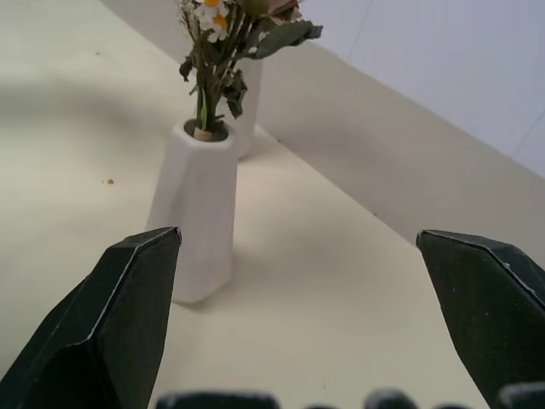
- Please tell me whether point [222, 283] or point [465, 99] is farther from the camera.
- Point [465, 99].
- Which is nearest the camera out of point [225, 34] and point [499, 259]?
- Point [499, 259].
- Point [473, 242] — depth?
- 0.081 m.
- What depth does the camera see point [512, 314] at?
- 0.068 m.
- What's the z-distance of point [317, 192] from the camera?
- 0.450 m.
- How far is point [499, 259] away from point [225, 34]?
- 0.180 m.
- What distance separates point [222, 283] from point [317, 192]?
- 0.185 m.
